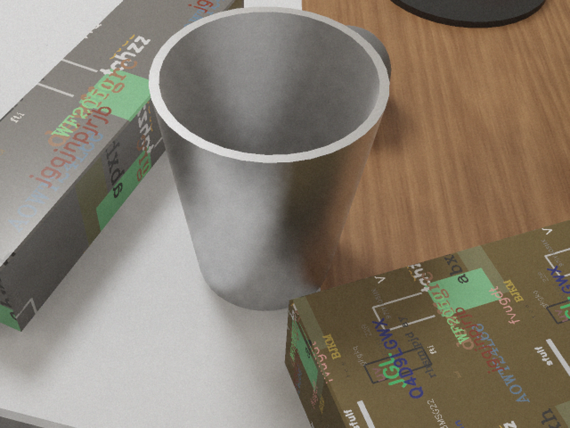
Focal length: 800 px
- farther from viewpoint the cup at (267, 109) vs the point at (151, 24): the point at (151, 24)
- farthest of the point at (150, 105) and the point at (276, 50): the point at (150, 105)
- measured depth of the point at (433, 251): 31.7 centimeters
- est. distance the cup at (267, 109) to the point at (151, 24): 8.7 centimeters
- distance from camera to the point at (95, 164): 29.4 centimeters
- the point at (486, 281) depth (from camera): 25.8 centimeters
